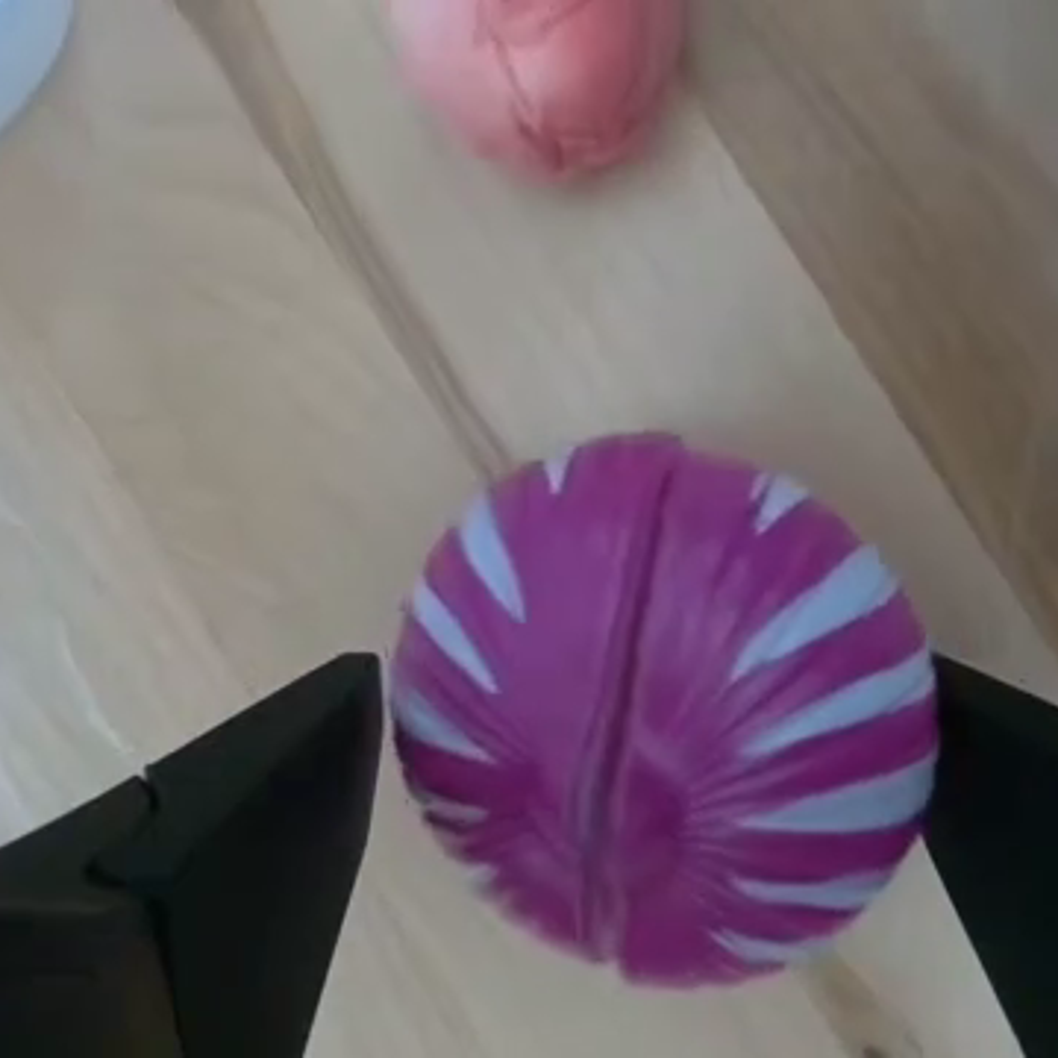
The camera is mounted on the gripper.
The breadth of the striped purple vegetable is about fifty-one millimetres.
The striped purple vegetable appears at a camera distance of eighty millimetres.
